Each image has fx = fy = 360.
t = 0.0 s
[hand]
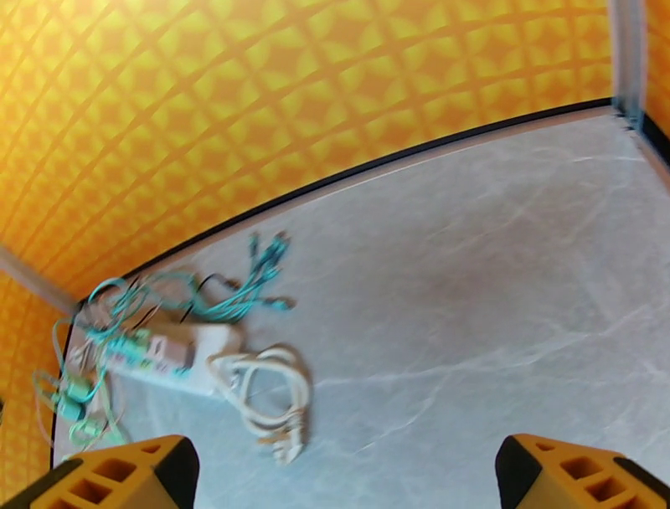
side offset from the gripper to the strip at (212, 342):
14.5cm to the left
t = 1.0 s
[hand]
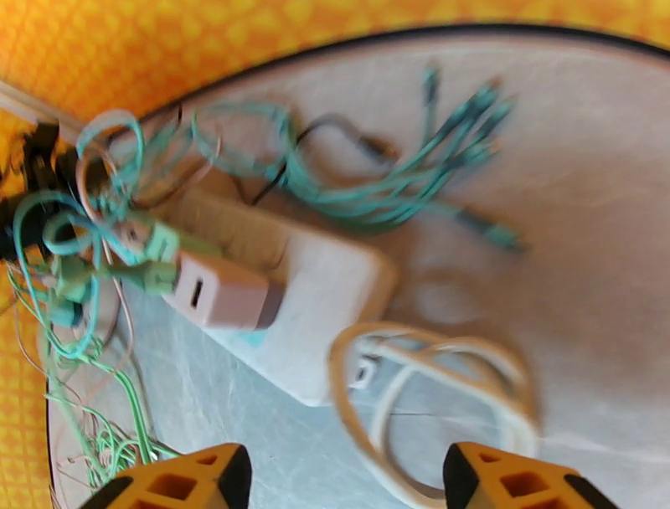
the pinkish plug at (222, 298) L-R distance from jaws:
5.5cm to the left
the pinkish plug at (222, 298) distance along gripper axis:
6.7cm
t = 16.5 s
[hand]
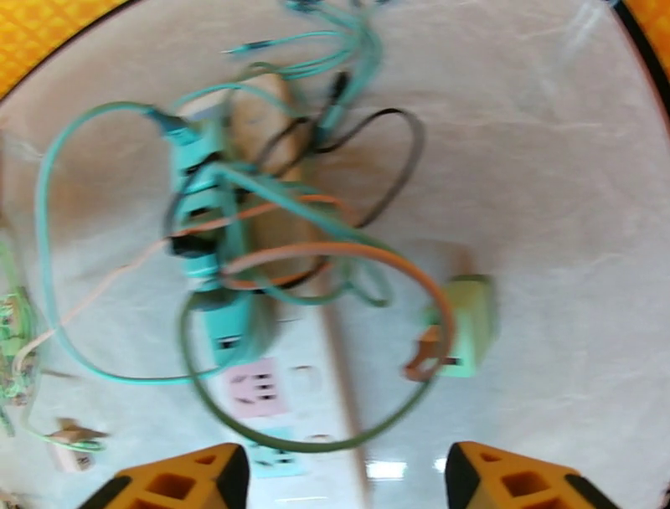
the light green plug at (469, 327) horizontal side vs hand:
Right
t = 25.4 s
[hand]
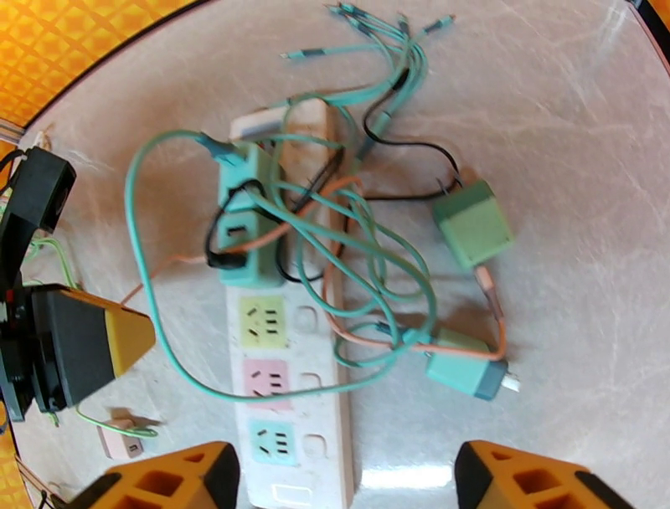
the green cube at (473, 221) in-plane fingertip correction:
7.5cm to the right; 2.1cm up
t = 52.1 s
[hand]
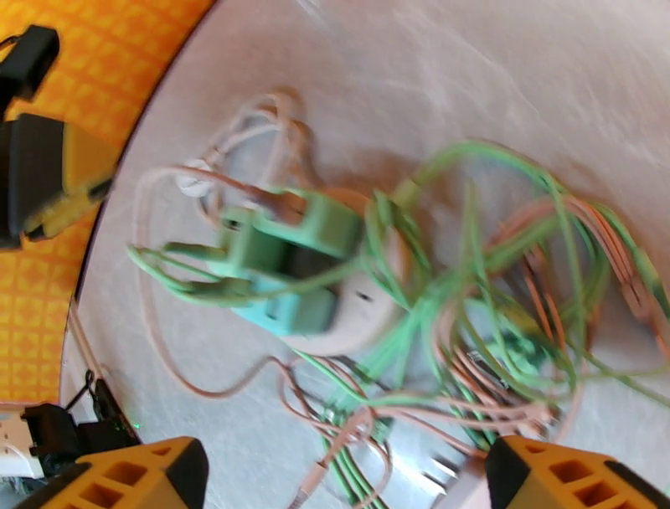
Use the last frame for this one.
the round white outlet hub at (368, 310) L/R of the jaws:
Right
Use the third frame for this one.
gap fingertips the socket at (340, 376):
11.1cm
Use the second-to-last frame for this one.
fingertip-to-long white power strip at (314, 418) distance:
13.2cm
